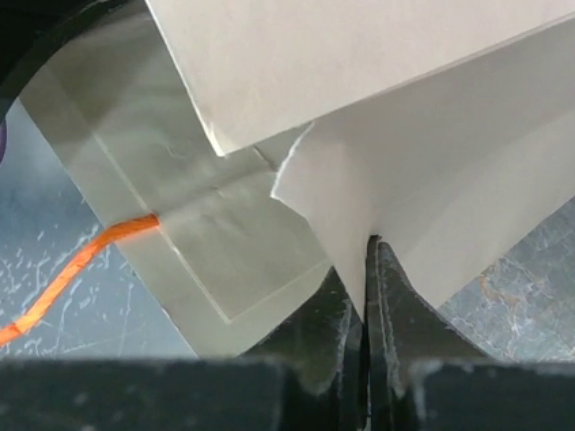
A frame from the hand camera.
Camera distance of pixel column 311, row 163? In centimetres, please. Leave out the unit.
10.9

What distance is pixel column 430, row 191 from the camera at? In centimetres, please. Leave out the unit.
14.8

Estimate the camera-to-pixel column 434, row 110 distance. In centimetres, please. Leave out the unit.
12.2

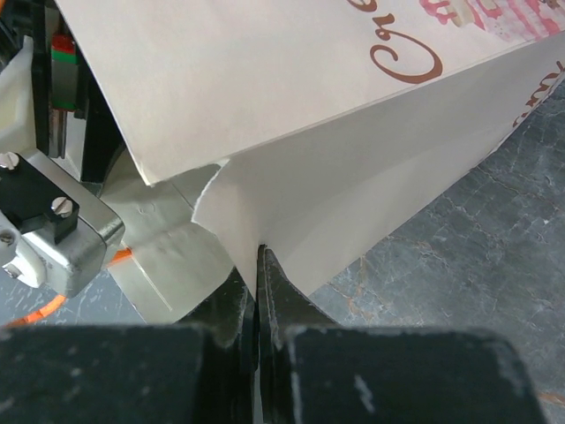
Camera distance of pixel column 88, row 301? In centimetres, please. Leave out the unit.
47.5

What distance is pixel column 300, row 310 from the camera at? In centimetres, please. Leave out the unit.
8.6

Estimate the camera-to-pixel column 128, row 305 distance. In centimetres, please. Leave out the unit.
44.6

